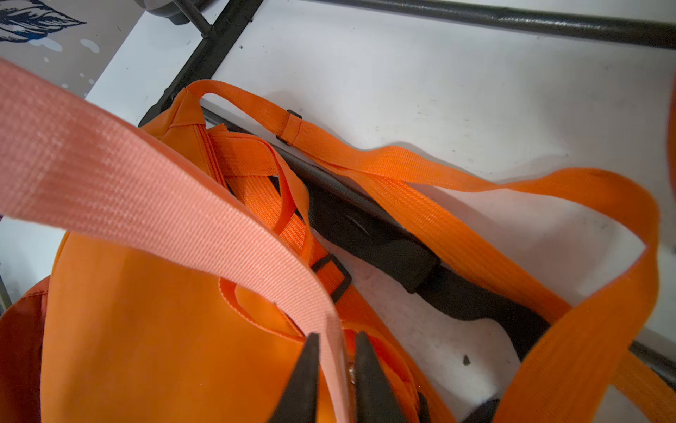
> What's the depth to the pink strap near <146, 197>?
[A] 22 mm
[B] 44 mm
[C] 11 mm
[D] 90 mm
D
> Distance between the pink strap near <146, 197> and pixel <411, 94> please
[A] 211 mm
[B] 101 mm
A
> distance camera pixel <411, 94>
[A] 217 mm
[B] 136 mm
A
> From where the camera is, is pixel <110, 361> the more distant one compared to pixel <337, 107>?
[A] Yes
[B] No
B
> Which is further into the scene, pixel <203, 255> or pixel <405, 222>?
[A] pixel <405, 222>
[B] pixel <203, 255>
A
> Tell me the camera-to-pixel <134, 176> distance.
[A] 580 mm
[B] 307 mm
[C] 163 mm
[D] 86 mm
D
